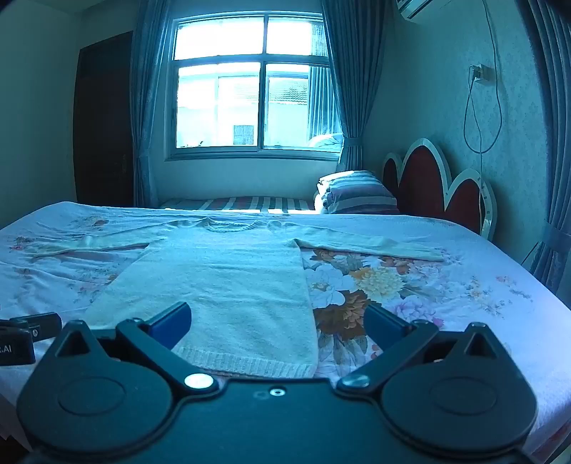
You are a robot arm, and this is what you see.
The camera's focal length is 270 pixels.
What depth does the camera see pixel <199, 49> at? Answer in a sentence.
Answer:
The distance from the camera to pixel <199, 49> comes out to 1.96 m.
Quick one: depth of pixel <148, 314>? Answer in a sentence.
Answer:
The distance from the camera to pixel <148, 314> comes out to 0.36 m.
Is pixel <138, 358> less than 0.035 m away from where the picture was taken?
Answer:
no
what is distance of pixel <171, 120> to the camera
Tell me briefly.
Answer:
Pixel <171, 120> sits 2.19 m from the camera.
Let me check the distance from pixel <199, 49> to pixel <171, 120>. Answer in a sentence.
Answer:
The vector from pixel <199, 49> to pixel <171, 120> has a length of 0.77 m.
